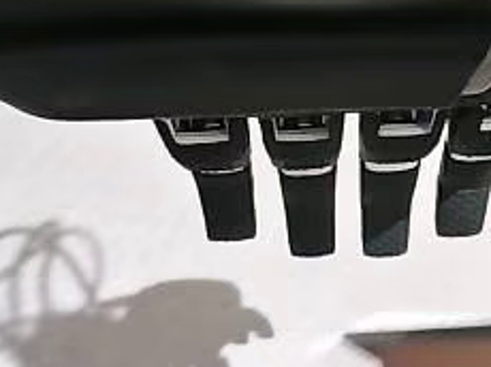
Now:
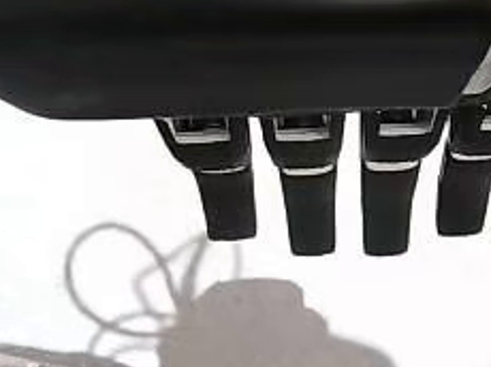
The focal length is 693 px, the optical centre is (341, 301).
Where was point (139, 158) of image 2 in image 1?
out of view
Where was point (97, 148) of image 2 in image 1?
out of view
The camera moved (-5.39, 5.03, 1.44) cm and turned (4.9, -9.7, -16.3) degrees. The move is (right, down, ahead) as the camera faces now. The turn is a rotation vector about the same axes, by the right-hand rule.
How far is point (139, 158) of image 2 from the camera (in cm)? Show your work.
In image 1: out of view, so can't triangulate
Depth by eye ≈ 56.0 cm
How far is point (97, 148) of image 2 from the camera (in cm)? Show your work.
In image 1: out of view, so can't triangulate
Depth by eye ≈ 55.4 cm
